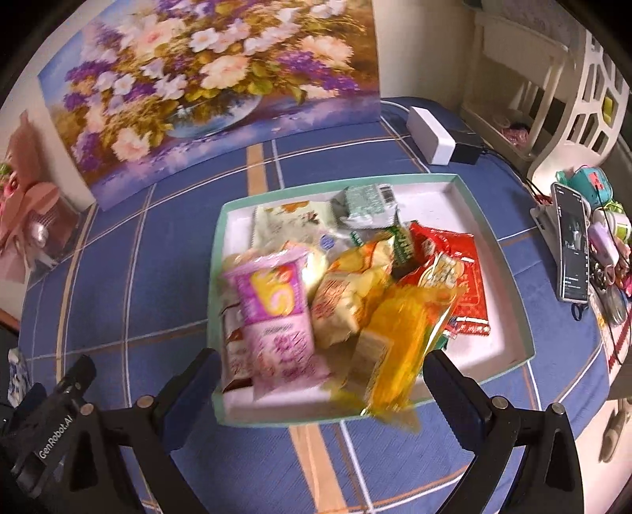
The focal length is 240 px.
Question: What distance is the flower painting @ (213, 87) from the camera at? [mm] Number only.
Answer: 261

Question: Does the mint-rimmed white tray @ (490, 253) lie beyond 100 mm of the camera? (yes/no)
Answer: yes

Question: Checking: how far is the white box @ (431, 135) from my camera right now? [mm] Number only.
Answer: 277

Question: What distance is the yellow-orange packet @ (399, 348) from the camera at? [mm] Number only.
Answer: 135

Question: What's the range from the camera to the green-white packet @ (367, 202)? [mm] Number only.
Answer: 228

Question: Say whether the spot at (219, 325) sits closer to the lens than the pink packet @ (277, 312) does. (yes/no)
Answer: no

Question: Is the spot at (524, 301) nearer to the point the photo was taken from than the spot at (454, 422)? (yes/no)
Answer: no

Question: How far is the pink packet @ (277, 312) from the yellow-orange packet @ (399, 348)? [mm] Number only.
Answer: 81

